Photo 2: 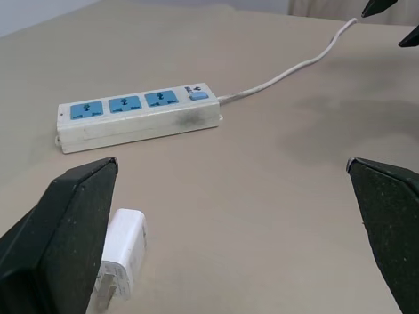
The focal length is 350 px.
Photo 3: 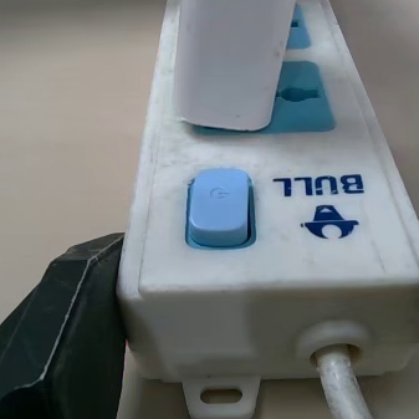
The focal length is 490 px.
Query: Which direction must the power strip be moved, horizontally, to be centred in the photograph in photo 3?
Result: left
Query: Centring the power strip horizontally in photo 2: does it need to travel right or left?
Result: right
